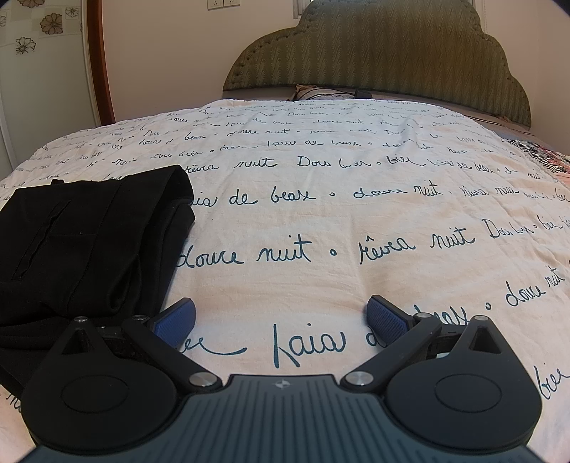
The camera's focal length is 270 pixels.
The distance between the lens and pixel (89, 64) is 81 cm.
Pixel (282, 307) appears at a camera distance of 12 cm.
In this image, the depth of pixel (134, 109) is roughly 104 cm.
